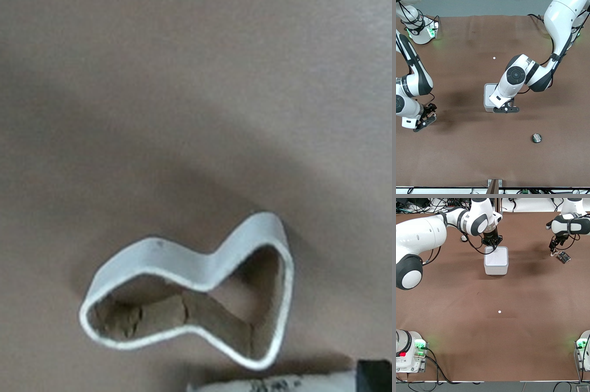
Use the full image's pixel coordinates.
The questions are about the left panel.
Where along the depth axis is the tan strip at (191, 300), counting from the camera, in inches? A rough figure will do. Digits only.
8
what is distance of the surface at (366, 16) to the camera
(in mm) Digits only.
175
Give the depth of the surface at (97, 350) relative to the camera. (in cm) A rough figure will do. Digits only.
21
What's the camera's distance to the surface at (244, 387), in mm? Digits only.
203
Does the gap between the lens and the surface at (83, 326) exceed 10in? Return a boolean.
False
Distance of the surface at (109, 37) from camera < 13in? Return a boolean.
True
